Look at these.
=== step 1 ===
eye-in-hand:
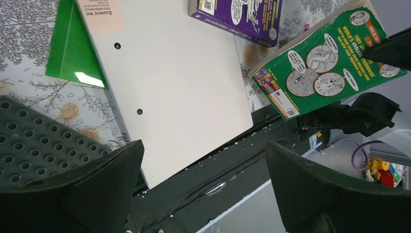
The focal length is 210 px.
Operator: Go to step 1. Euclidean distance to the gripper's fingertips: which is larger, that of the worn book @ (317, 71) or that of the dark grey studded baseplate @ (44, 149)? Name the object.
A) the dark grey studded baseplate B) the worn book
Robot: B) the worn book
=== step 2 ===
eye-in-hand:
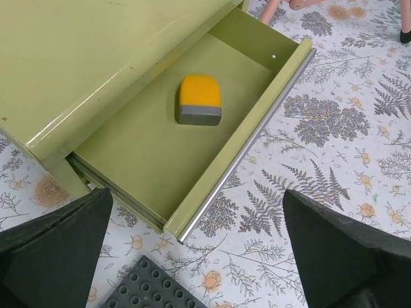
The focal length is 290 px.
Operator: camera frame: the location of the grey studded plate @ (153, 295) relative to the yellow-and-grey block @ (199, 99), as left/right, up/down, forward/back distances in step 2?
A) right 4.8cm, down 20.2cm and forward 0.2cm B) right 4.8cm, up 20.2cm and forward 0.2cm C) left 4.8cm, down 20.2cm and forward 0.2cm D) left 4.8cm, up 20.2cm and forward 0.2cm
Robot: C) left 4.8cm, down 20.2cm and forward 0.2cm
